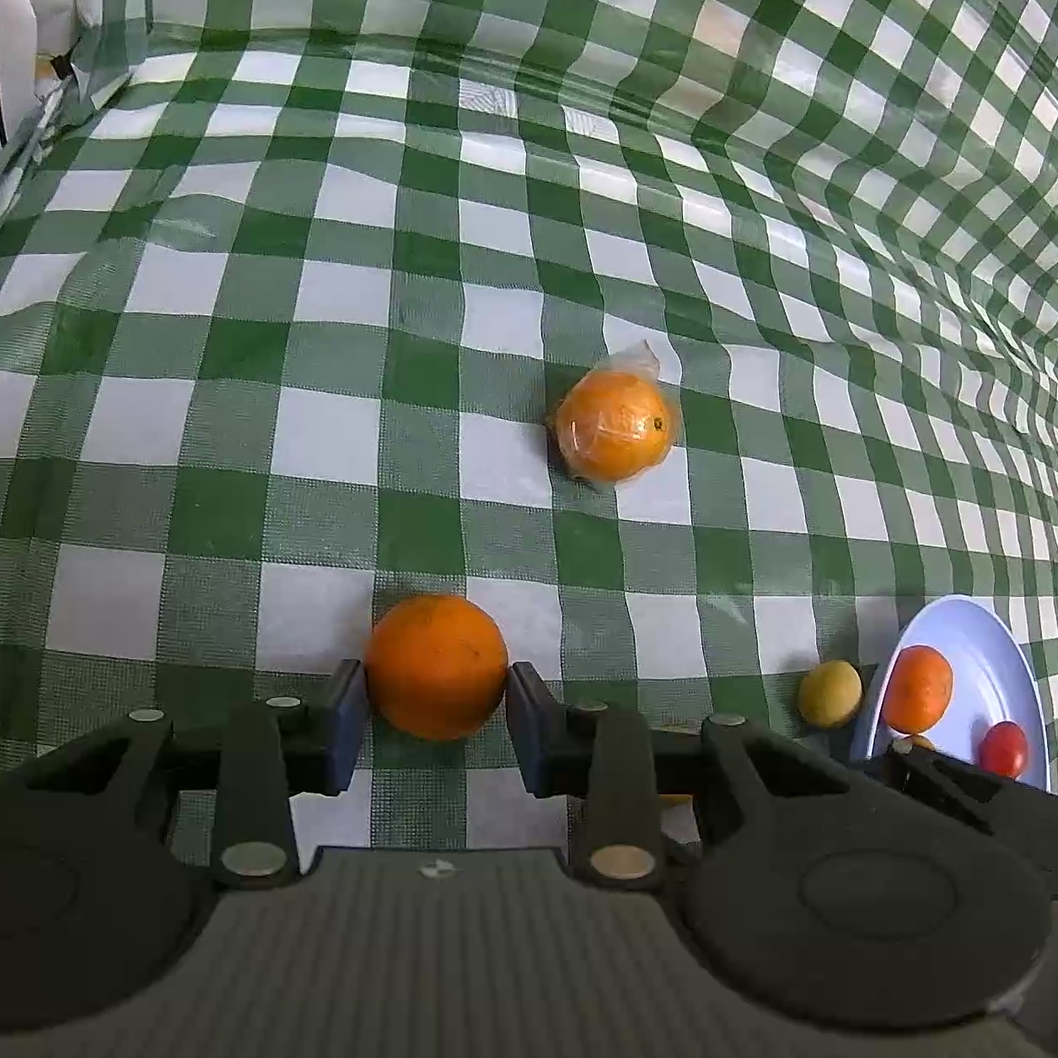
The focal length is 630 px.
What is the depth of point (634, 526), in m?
0.219
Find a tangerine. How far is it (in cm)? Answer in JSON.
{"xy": [919, 688], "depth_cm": 19.3}
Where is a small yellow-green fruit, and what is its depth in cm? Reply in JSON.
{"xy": [830, 694], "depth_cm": 19.9}
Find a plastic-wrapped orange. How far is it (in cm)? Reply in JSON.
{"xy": [615, 426], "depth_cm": 19.2}
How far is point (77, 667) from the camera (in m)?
0.149
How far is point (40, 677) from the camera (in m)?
0.144
